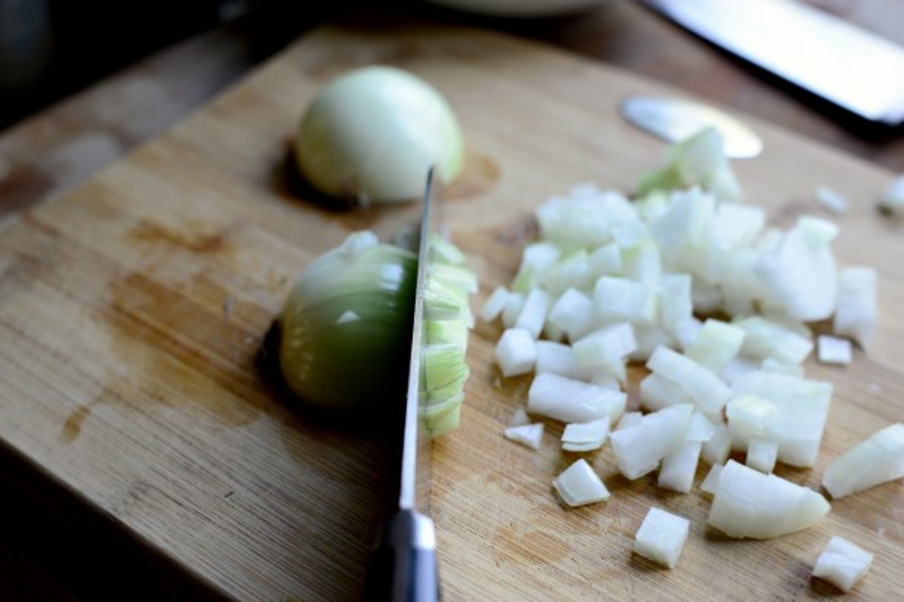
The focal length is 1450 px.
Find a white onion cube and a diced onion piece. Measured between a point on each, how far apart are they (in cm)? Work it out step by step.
White onion cube: pixel (573, 400), depth ≈ 57.5 cm
Diced onion piece: pixel (761, 505), depth ≈ 53.4 cm
Difference in the image plane ≈ 7.5 cm
Depth difference = 57.5 - 53.4 = 4.1 cm
Total distance = √(difference in the image plane² + depth difference²) = √(7.5² + 4.1²) = 8.5 cm
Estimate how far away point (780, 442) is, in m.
0.563
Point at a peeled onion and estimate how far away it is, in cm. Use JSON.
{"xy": [378, 137], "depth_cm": 65.6}
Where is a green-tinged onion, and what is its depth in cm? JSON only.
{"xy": [376, 331], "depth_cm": 56.2}
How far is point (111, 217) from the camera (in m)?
0.650
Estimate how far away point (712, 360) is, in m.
0.592
